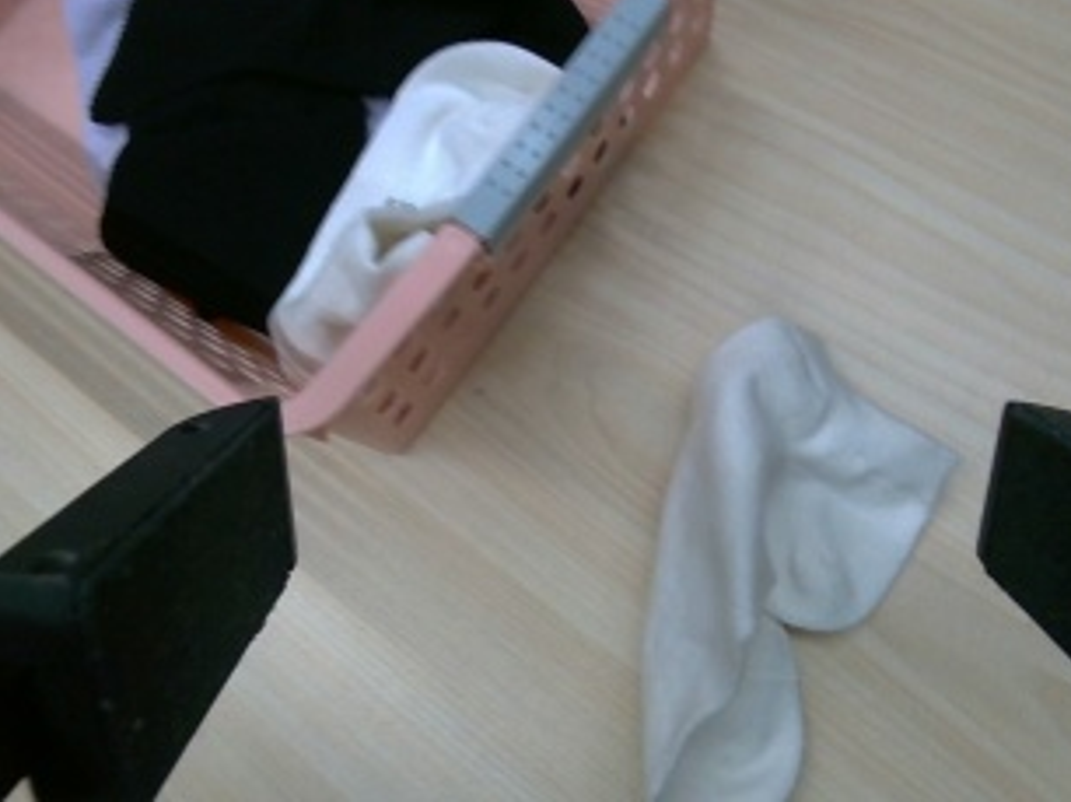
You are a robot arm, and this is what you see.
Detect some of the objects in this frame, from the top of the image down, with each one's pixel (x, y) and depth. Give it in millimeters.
1. white sock: [446, 124], 259 mm
2. white sock: [792, 499], 229 mm

